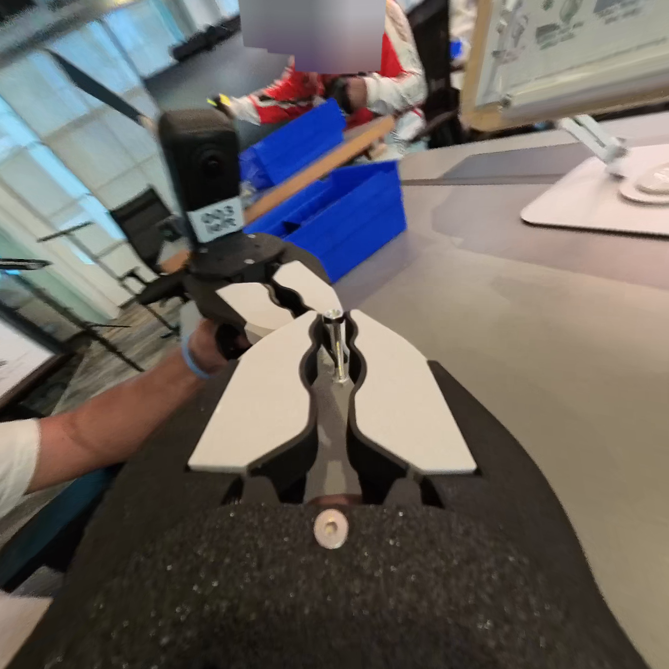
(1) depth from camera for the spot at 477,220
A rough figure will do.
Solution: about 0.39 m
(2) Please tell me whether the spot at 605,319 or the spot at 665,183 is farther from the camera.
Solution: the spot at 665,183
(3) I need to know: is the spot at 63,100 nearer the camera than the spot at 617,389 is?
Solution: nope
